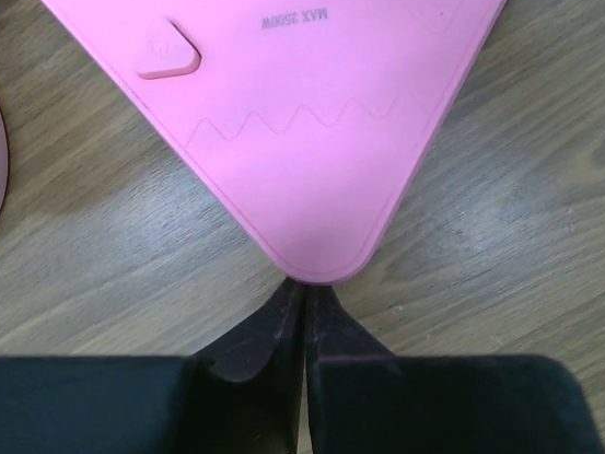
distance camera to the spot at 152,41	0.101 m
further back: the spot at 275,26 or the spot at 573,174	the spot at 573,174
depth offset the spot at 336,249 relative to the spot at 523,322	-0.047 m
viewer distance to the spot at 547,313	0.147 m
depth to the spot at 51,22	0.145 m
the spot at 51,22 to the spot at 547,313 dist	0.195 m
